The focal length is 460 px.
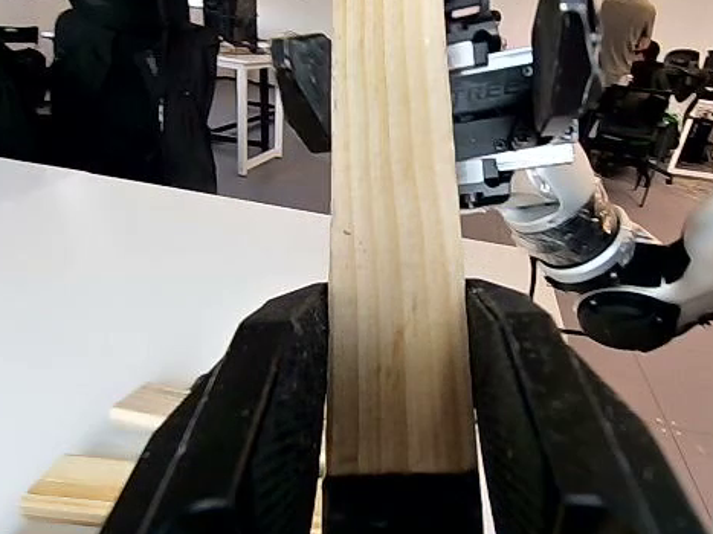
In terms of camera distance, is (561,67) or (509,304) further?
(561,67)

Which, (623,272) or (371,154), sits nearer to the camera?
(371,154)

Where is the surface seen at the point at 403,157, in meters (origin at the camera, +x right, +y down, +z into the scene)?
(0.011, -0.024, 0.102)

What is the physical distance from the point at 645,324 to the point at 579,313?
0.143 feet

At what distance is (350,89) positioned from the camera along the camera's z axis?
10.8cm

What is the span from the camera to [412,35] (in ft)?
0.359

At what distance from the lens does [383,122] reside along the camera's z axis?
0.105 metres

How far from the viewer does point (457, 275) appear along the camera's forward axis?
0.304 ft

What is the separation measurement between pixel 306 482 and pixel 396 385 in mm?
23

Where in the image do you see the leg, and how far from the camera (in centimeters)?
[397,203], 9.9 centimeters

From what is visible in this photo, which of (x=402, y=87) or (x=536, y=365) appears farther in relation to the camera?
(x=402, y=87)

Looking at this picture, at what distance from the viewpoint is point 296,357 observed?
74 mm

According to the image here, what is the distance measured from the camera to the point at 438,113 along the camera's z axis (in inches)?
4.09

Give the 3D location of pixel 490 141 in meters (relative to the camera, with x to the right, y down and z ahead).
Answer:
(0.050, -0.047, 0.168)

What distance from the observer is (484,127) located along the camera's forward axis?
16.6 cm

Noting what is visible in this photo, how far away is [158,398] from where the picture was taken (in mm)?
355

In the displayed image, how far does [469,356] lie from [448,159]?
4.3cm
